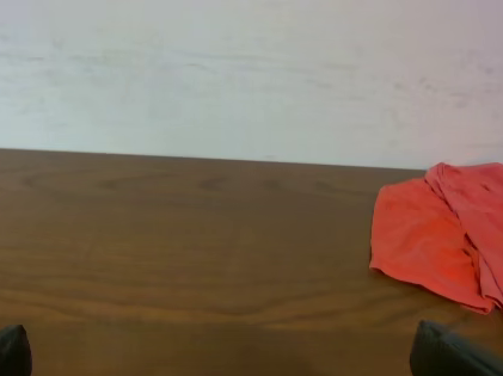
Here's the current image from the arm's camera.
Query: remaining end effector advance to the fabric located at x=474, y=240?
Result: 30.7 centimeters.
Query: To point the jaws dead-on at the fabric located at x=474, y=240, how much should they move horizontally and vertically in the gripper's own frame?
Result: 28.4 centimeters right, 13.4 centimeters down.
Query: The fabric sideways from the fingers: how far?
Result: 28.4 centimeters right.
